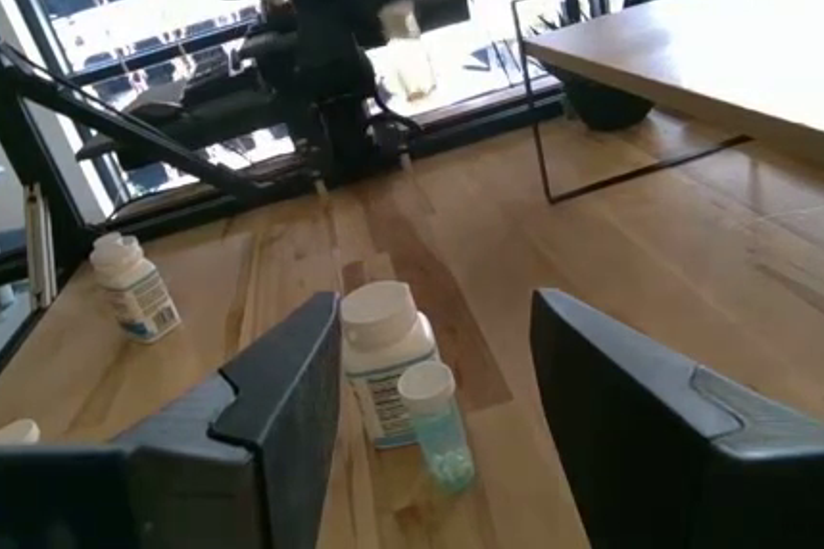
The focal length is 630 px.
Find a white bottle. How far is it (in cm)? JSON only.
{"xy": [129, 277], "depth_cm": 50.2}
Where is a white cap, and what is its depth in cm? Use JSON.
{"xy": [427, 381], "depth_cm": 29.3}
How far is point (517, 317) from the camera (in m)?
0.42
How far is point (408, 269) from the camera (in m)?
0.52
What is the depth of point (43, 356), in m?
0.55
